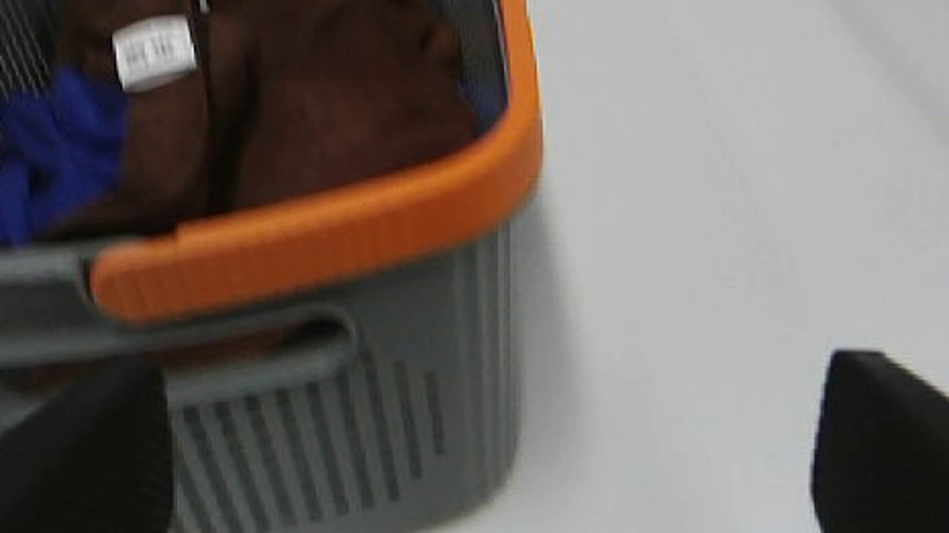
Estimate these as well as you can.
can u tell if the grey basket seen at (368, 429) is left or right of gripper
left
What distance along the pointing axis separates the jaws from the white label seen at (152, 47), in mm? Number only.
347
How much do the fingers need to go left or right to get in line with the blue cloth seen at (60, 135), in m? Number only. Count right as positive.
-0.204
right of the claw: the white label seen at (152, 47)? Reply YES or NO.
NO
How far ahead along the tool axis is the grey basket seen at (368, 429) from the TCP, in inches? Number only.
8.3
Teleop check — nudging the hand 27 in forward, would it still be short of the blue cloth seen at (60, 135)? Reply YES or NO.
NO
